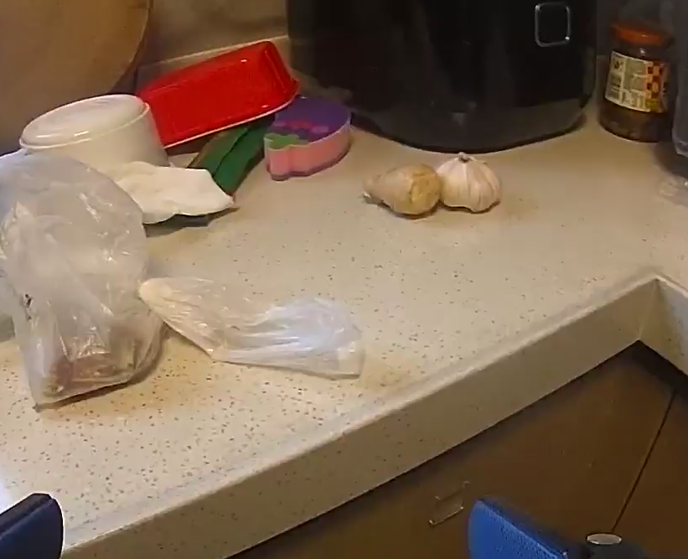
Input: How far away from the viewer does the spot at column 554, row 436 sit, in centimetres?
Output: about 42.4cm
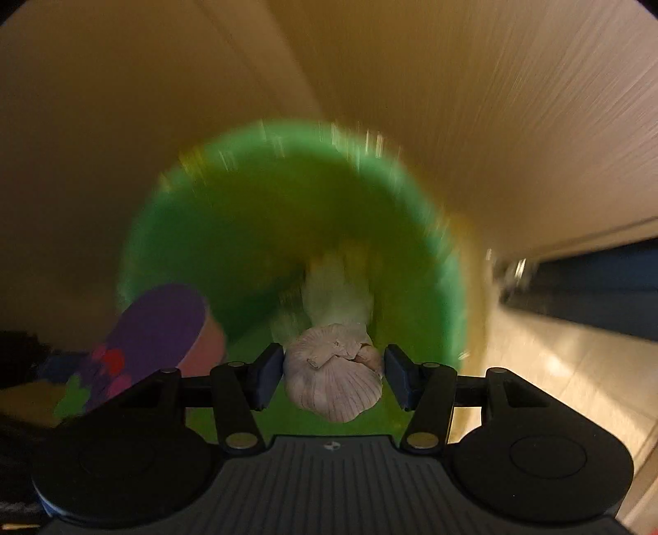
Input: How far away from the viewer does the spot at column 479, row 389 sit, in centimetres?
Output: about 8.1cm
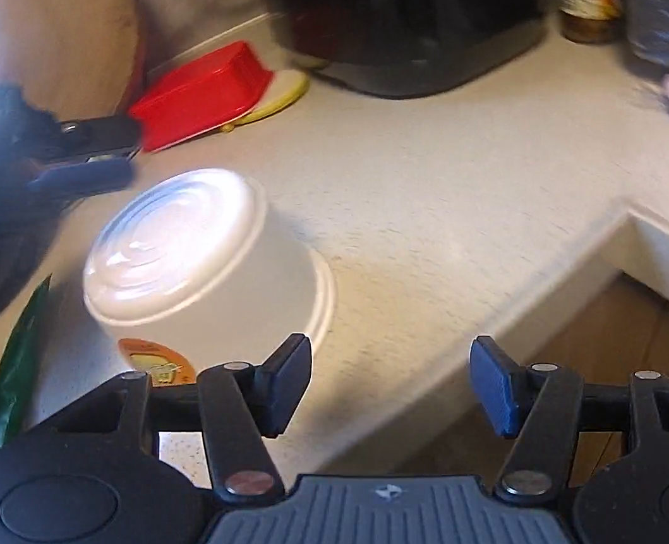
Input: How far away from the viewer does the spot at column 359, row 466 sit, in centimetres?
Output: about 22.4cm
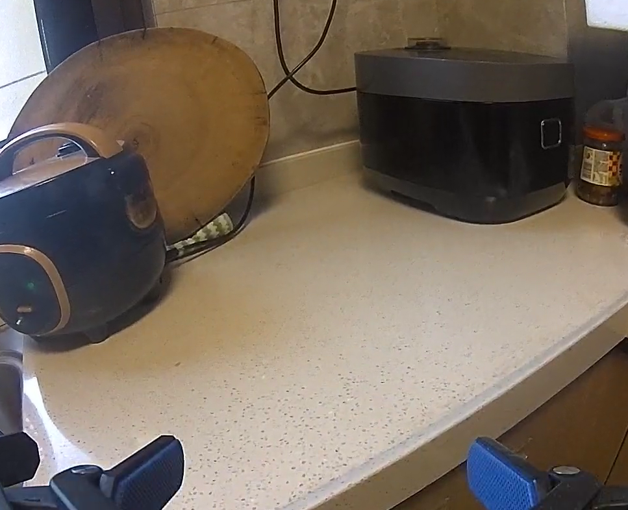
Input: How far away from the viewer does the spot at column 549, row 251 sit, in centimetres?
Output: about 55.6cm
